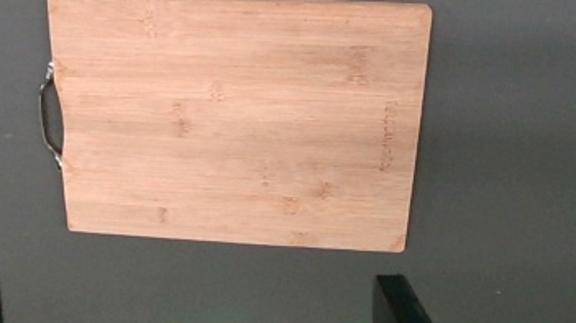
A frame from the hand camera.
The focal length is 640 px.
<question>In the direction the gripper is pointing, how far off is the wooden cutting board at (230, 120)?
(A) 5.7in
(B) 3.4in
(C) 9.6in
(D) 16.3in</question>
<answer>(D)</answer>
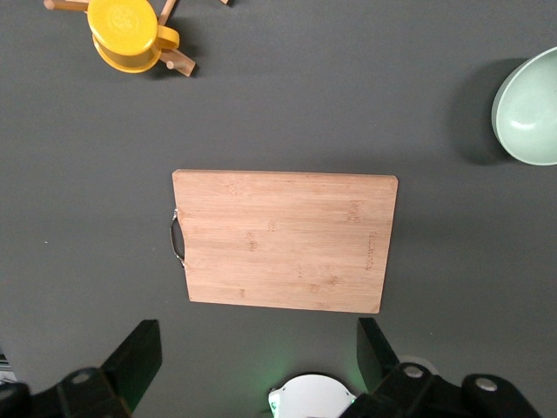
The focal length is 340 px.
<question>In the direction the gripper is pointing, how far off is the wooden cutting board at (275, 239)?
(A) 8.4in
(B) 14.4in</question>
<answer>(B)</answer>
